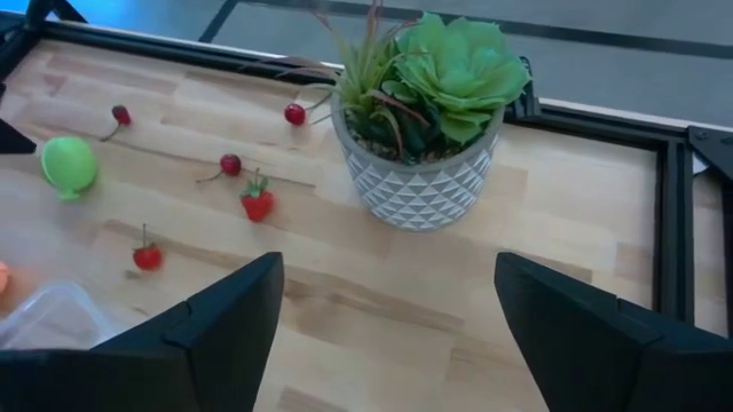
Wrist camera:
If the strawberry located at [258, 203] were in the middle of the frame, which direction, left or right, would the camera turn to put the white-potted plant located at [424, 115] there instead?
Right

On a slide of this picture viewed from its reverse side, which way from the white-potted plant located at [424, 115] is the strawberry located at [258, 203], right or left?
Right

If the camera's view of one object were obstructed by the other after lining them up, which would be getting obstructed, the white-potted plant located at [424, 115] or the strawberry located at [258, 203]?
The strawberry

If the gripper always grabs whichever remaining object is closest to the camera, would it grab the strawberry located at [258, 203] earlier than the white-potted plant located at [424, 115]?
No

